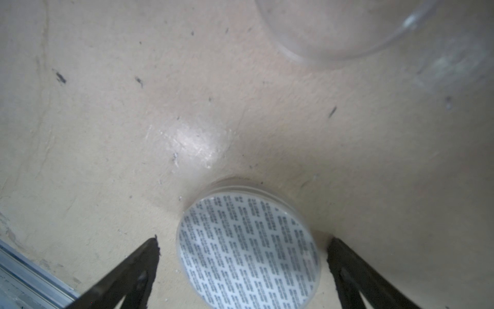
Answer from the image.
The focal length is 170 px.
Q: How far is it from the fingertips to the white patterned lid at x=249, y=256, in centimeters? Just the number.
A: 0.3
